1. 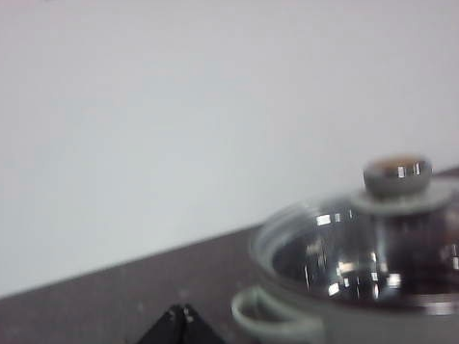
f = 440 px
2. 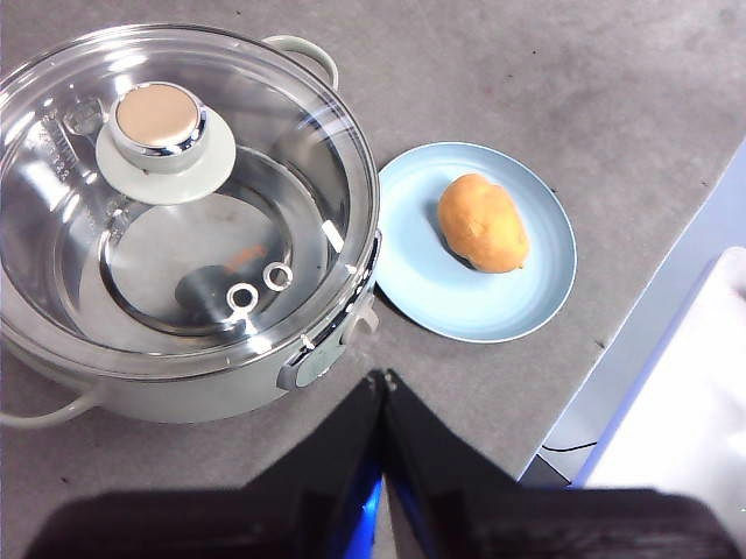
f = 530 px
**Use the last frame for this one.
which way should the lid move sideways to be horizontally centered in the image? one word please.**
right

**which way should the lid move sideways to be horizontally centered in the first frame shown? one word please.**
left

